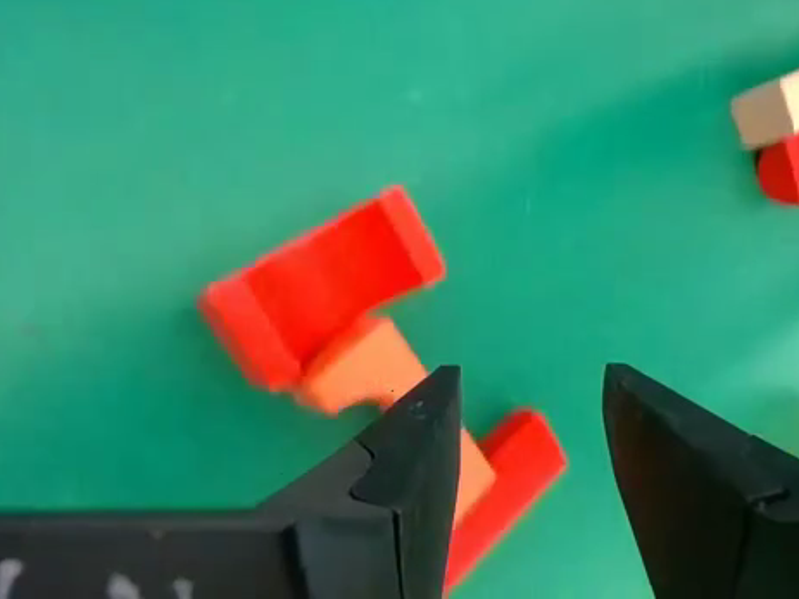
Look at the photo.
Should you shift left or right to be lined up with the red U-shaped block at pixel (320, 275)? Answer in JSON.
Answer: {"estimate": "left"}
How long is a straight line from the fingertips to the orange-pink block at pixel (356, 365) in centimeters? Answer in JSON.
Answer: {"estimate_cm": 6.0}
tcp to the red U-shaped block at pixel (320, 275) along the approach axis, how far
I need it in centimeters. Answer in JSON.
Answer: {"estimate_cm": 5.2}
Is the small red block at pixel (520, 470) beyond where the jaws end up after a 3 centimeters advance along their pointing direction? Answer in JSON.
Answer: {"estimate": true}
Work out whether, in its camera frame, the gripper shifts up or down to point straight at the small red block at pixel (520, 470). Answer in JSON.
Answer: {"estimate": "down"}
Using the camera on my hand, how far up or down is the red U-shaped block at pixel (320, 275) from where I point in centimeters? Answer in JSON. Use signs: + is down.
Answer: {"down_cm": -0.7}
